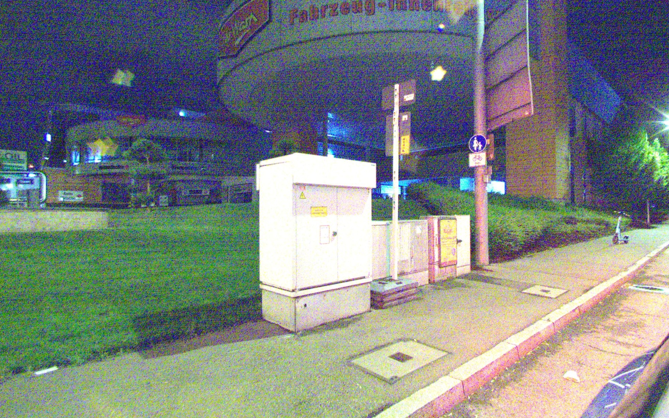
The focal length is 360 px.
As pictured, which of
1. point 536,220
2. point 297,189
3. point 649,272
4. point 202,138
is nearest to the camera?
point 297,189

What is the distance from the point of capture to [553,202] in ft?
69.7

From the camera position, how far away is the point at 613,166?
2885 centimetres

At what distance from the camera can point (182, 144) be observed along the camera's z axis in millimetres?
58086

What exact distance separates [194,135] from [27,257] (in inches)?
1866

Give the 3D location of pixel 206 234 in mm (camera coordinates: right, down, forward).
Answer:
(-2816, 547, 7830)

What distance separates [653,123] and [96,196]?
2845 inches

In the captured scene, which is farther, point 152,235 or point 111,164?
point 111,164

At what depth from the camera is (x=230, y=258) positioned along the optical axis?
21.1 ft

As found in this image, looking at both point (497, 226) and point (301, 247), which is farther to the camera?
point (497, 226)

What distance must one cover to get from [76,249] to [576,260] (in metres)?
10.8

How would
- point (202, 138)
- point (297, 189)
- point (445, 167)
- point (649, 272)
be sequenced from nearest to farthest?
1. point (297, 189)
2. point (649, 272)
3. point (445, 167)
4. point (202, 138)

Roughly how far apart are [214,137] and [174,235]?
4580 cm

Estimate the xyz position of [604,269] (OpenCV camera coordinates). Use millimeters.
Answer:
(5816, 1265, 7694)

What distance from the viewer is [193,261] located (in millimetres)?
5956

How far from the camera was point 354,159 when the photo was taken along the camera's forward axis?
14.5ft

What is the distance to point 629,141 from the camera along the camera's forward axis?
28.6 metres

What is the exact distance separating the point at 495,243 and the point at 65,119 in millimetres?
64313

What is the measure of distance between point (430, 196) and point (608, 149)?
78.0 feet

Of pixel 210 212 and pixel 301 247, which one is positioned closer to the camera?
pixel 301 247

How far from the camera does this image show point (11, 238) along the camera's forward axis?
543 cm

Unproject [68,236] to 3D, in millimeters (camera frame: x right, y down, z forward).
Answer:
(-4391, 447, 5884)

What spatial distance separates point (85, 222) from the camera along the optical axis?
7.13m
